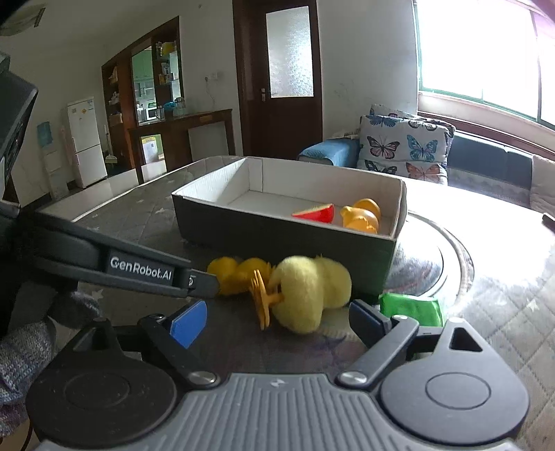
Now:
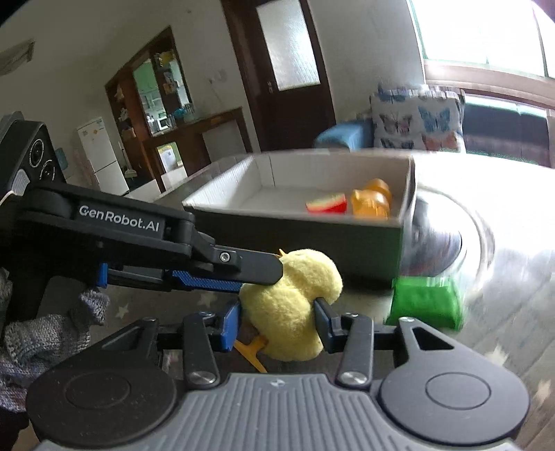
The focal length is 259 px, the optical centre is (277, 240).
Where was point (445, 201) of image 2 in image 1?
[429, 227]
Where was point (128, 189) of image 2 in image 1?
[106, 175]
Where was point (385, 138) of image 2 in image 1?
[369, 160]
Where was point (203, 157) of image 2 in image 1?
[185, 153]
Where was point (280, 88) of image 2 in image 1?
[273, 97]
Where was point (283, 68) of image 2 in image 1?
[280, 77]
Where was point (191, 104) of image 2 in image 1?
[183, 99]
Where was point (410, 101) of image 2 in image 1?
[400, 127]
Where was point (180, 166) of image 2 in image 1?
[161, 159]
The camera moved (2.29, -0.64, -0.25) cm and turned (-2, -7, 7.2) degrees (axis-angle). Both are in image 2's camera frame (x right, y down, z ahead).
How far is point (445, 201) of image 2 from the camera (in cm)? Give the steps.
In image 1: (429, 227)
Lens distortion: too large to triangulate
Depth by eye: about 33.0 cm
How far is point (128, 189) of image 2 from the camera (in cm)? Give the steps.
In image 1: (106, 175)
Lens distortion: too large to triangulate
Depth by eye: about 375.3 cm
